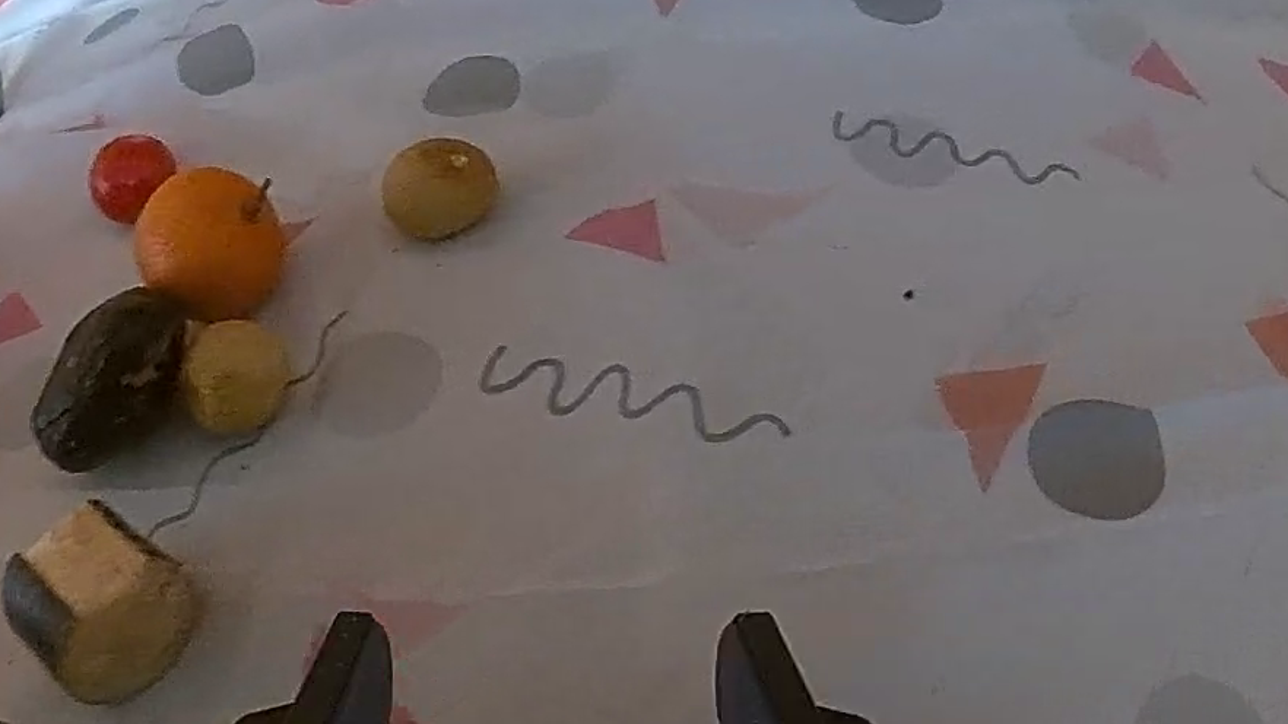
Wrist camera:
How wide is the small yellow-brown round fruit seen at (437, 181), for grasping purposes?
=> 0.029 m
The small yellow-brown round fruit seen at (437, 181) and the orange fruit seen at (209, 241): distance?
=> 0.057 m
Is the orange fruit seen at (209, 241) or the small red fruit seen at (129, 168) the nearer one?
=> The orange fruit
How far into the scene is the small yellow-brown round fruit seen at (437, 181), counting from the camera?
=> 0.215 m
